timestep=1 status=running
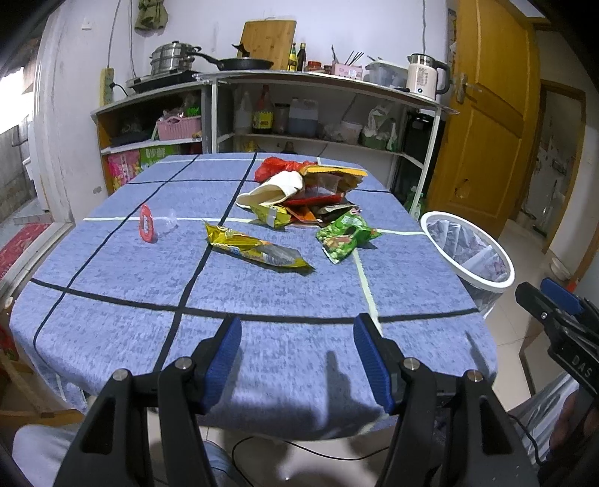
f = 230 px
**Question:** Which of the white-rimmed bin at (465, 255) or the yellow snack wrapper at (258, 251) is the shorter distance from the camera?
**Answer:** Pretty sure it's the yellow snack wrapper.

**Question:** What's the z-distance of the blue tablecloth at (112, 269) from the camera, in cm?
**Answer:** 19.5 centimeters from the camera.

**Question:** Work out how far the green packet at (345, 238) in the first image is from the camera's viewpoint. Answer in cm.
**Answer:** Around 25.1 centimeters.

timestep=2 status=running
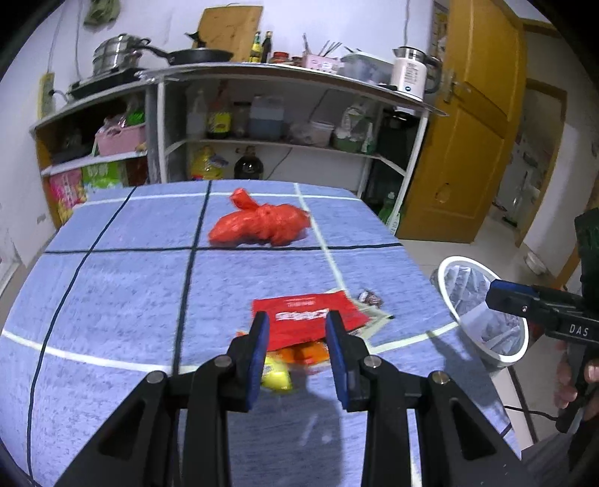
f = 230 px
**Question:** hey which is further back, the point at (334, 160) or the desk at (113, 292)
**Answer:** The more distant is the point at (334, 160).

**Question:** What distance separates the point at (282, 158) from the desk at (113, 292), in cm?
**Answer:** About 116.1 centimeters, straight-line.

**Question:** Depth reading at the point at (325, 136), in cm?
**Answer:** It's roughly 100.1 centimeters from the lens.

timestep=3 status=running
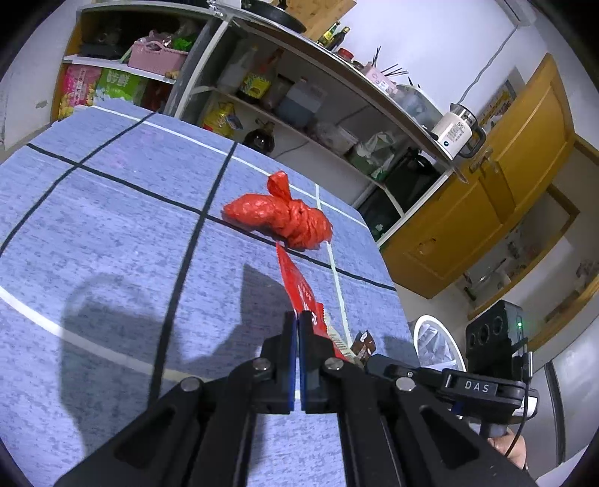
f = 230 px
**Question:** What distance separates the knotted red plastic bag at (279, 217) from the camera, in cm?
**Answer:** 22.8 centimeters.

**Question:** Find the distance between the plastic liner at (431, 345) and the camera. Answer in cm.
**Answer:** Its depth is about 43.7 centimeters.

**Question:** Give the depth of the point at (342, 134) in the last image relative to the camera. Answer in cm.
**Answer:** 94.0 centimeters.

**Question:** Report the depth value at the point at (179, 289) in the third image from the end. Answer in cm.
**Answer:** Looks like 19.1 centimeters.

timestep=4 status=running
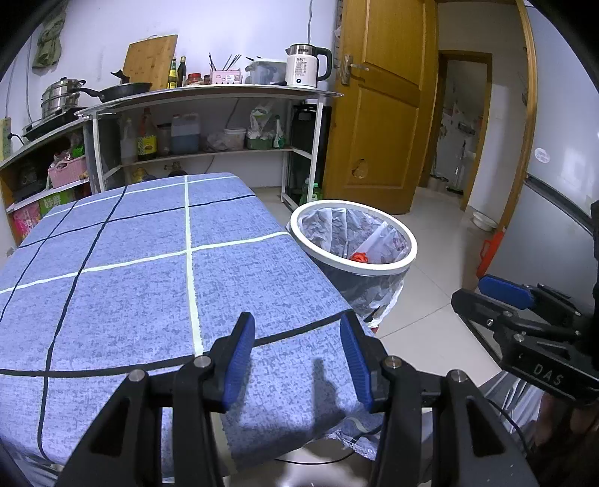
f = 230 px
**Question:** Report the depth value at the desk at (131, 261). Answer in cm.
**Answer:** 23.8 centimeters or so.

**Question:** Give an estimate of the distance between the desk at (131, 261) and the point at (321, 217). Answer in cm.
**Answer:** ~38.3 centimeters

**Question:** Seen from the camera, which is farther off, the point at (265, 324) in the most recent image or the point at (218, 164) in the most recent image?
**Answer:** The point at (218, 164) in the most recent image is more distant.

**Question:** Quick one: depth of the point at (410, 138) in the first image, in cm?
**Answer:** 111.4 centimeters, roughly.

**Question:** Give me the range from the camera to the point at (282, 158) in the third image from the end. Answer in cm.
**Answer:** About 118.6 centimeters.

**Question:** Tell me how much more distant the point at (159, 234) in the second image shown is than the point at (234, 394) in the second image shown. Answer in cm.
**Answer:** Roughly 20.8 centimeters farther from the camera.

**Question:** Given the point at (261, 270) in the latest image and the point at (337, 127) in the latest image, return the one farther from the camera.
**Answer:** the point at (337, 127) in the latest image

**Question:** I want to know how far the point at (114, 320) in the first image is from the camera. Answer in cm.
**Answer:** Roughly 14.7 centimeters.

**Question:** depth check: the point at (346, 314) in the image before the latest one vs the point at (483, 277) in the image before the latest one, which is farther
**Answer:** The point at (483, 277) in the image before the latest one, I'd say.

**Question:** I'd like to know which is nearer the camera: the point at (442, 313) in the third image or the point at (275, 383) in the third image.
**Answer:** The closer one is the point at (275, 383) in the third image.

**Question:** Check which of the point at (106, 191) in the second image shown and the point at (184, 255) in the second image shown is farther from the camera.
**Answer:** It's the point at (106, 191) in the second image shown.

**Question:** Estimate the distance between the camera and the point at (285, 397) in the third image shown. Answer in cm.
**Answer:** Maybe 6.6 centimeters.

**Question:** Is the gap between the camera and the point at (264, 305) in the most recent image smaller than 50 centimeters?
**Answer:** yes

